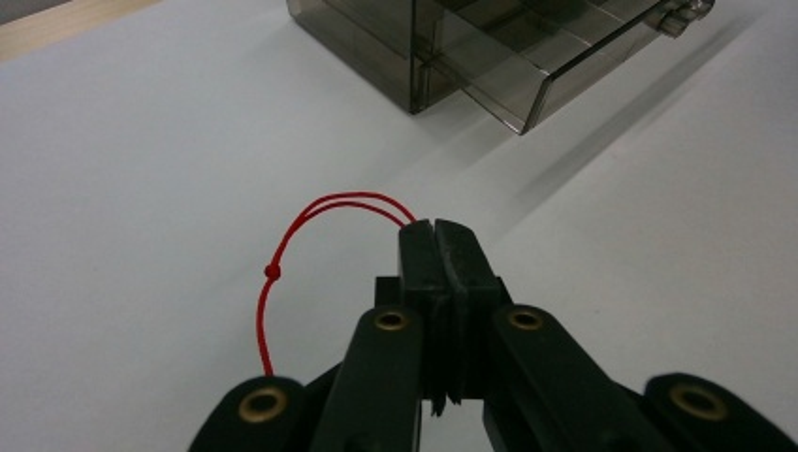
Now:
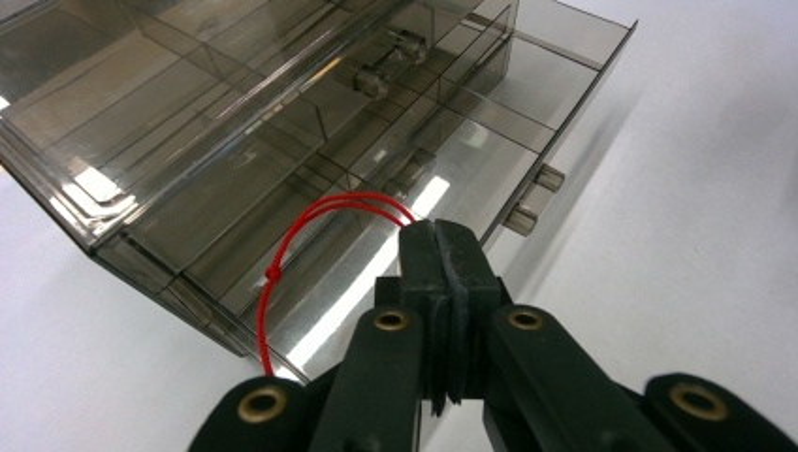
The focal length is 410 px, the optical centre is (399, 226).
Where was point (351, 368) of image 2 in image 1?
on the gripper
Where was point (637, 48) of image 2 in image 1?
out of view
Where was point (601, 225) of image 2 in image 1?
[716, 90]
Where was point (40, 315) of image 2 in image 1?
[244, 69]
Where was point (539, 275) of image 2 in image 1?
[658, 113]
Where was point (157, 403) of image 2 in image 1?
[337, 134]
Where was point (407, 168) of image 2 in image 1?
[556, 17]
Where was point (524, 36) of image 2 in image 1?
out of view
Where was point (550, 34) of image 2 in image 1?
out of view
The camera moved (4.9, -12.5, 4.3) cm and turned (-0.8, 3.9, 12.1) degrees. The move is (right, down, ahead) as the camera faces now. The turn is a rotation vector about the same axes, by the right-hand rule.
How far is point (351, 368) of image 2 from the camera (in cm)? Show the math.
Same point in image 1: it moves with the camera, so can't triangulate
Depth ≈ 6.1 cm
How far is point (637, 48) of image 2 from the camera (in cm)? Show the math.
Same point in image 1: out of view, so can't triangulate
Depth ≈ 29.5 cm
